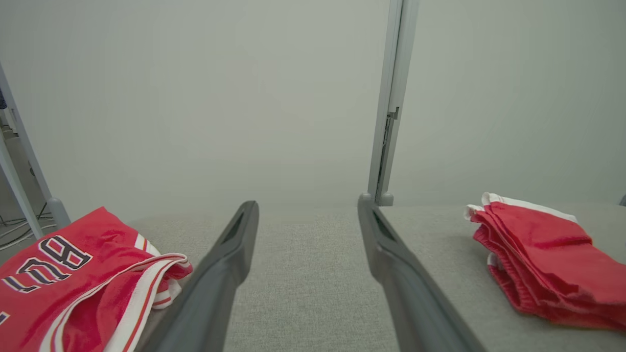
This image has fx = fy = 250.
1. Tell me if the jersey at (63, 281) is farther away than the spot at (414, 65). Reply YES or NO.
NO
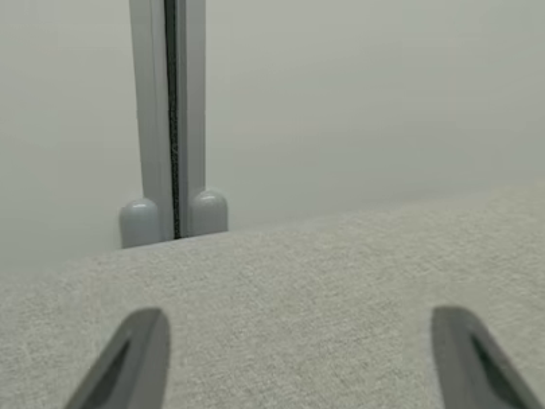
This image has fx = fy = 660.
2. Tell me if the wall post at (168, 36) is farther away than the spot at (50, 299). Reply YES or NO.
YES
